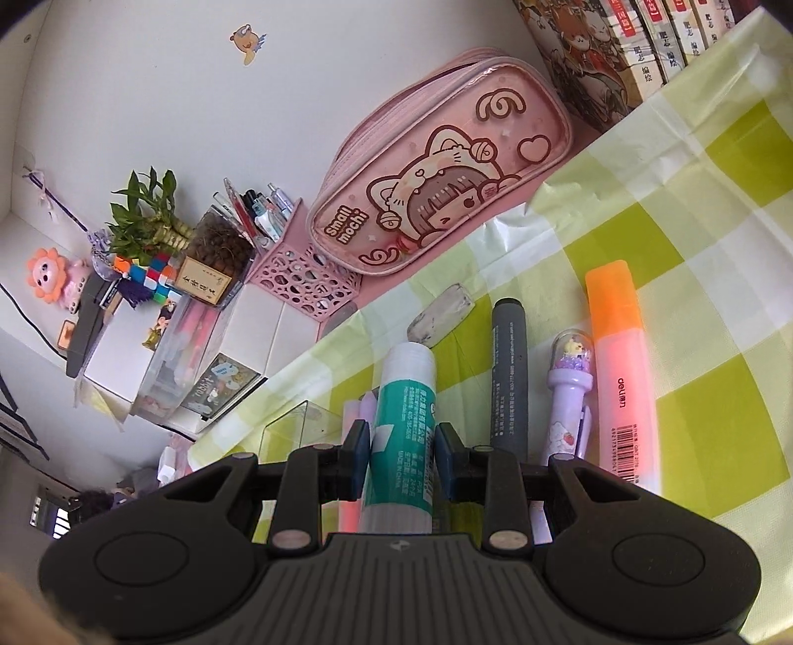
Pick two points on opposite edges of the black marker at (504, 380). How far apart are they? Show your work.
True size: about 1.7 cm
Opposite edges: (491, 380), (528, 380)
Size in the image = 528 - 491 = 37 px
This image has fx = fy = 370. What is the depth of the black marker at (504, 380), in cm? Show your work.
Depth = focal length * true size / size in the image = 370 * 1.7 / 37 = 17.0 cm
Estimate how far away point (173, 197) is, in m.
0.313
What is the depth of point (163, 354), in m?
0.319
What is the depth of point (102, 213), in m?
0.326
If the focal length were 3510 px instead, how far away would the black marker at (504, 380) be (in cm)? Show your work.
Depth = focal length * true size / size in the image = 3510 * 1.7 / 37 = 161.3 cm
